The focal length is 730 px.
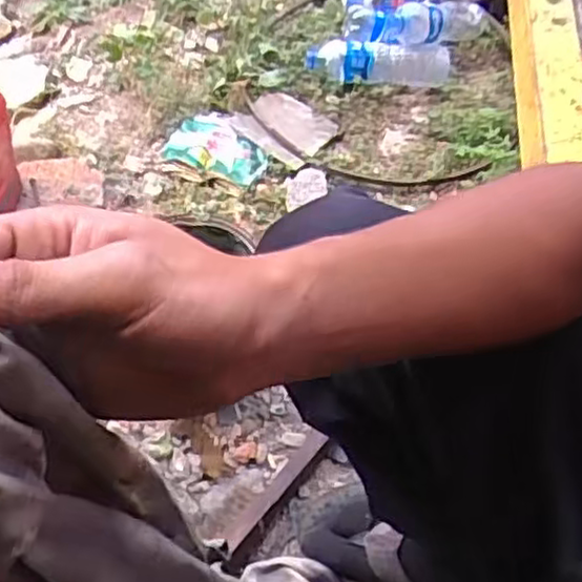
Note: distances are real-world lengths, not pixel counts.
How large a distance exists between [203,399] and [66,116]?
0.96 m

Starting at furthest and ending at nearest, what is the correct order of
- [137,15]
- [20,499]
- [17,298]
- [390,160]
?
[137,15] → [390,160] → [20,499] → [17,298]

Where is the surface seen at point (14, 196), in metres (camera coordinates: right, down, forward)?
(-0.350, -0.119, 0.922)

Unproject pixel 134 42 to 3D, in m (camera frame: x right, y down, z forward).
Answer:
(-0.258, -0.411, 1.202)

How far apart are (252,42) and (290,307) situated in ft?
3.20

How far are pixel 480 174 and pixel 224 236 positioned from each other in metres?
0.39

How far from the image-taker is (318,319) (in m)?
0.28

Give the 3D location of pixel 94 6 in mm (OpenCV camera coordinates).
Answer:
(-355, -512, 1306)

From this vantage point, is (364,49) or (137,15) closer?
(364,49)

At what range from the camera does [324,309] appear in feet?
0.93

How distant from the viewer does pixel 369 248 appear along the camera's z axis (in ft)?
1.01

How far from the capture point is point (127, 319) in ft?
0.73

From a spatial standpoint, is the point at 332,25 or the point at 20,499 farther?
the point at 332,25

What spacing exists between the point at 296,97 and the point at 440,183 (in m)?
0.26

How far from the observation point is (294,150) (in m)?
1.05

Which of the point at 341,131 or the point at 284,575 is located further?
the point at 341,131

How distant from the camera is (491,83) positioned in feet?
3.75

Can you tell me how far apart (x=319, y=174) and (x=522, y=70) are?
0.968ft

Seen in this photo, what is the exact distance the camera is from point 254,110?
109.2 centimetres

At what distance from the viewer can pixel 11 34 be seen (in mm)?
1311

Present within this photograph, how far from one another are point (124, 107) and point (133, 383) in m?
0.94

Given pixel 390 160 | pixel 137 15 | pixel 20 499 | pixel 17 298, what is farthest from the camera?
pixel 137 15

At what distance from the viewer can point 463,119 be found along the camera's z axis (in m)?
1.05
